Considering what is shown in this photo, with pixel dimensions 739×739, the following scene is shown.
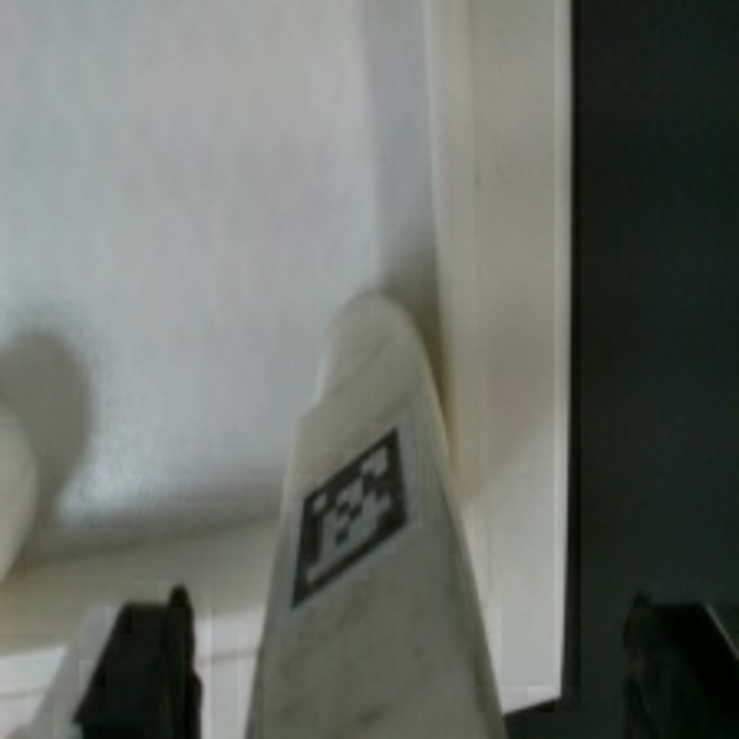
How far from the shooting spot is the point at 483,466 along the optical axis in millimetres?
127

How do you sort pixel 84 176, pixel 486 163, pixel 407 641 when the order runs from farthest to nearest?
pixel 84 176
pixel 486 163
pixel 407 641

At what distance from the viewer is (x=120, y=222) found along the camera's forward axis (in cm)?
13.7

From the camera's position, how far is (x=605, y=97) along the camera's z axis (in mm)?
136

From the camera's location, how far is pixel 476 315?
119 mm

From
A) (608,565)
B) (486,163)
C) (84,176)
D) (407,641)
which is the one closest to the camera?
(407,641)

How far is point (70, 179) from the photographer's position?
13.4 cm

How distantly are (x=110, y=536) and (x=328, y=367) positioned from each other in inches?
2.93

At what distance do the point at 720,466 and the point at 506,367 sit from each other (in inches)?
3.39

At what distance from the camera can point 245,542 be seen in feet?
0.49

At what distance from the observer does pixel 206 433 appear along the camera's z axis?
0.15 metres

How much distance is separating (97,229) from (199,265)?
26mm

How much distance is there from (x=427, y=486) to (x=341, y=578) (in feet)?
0.05

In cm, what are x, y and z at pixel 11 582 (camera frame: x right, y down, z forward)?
(-10.6, 3.6, 15.1)

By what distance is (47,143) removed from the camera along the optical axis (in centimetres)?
13.2

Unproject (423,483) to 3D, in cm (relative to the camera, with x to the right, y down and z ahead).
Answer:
(0.8, 1.1, 8.6)

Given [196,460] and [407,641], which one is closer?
[407,641]

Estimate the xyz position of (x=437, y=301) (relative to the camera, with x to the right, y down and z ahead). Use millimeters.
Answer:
(17, -10, 144)

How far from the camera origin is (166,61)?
129mm

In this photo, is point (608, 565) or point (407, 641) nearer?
point (407, 641)
